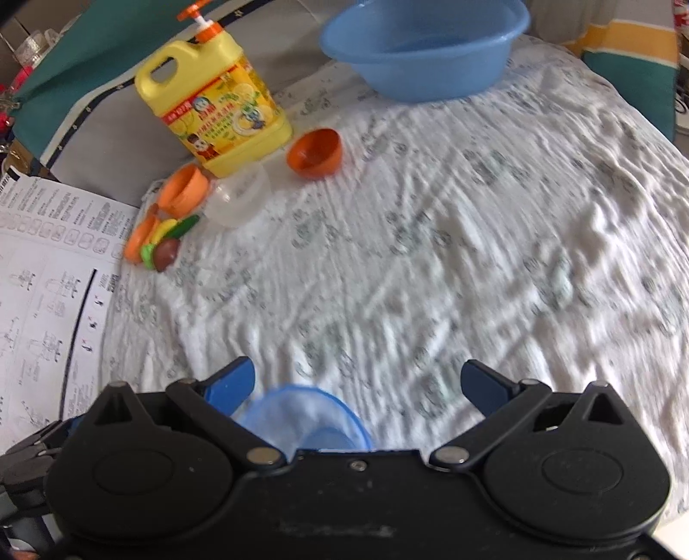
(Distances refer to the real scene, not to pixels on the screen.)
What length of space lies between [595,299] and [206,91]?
0.465 m

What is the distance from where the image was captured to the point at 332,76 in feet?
1.399

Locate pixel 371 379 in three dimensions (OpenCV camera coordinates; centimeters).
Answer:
(1.1, 6.9, 22.8)

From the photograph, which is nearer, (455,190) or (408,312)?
(408,312)

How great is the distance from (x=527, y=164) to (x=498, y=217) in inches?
2.78

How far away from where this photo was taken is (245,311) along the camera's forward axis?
0.305 meters

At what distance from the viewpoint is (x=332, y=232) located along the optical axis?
12.18 inches

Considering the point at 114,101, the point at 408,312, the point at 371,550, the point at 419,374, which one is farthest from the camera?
the point at 114,101

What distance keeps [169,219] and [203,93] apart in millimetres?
229

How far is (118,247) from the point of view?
0.560 metres

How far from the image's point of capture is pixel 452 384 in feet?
0.665

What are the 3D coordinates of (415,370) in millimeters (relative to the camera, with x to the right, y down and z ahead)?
(41, 60, 218)

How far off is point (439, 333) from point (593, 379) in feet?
0.384

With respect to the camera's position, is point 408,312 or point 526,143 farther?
point 526,143

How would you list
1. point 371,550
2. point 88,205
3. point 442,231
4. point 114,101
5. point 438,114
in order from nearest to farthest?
1. point 371,550
2. point 442,231
3. point 438,114
4. point 114,101
5. point 88,205

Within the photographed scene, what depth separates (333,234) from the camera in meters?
0.307

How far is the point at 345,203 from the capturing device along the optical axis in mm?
319

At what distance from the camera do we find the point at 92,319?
0.451 m

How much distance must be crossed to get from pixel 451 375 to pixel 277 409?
13.9 cm

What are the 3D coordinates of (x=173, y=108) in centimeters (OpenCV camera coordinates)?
(-24.6, -23.6, 33.0)

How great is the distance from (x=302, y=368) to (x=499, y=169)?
24.9cm

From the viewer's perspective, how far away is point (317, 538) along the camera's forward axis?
3.7 centimetres

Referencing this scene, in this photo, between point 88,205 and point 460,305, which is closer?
point 460,305
